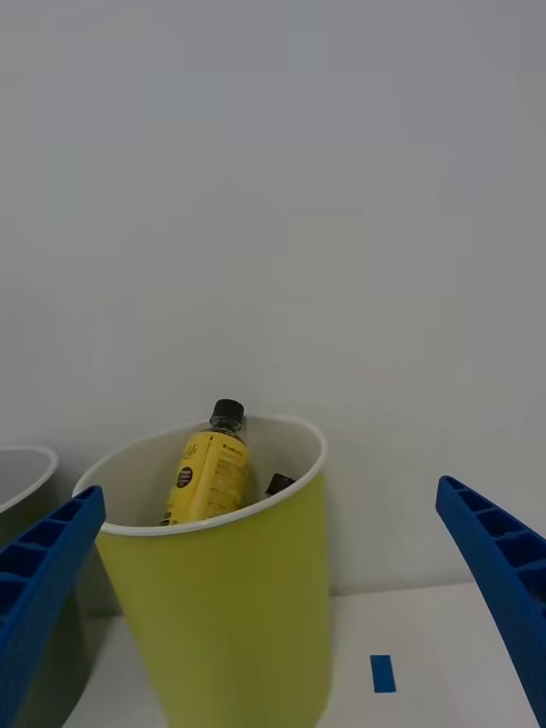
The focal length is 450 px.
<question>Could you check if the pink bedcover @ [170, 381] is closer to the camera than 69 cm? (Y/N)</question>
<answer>The camera can't see the pink bedcover from here.</answer>
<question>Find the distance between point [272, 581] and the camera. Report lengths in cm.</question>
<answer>30.7 cm</answer>
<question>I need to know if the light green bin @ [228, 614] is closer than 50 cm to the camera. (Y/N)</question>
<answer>Y</answer>
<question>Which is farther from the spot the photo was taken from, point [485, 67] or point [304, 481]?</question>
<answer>point [485, 67]</answer>
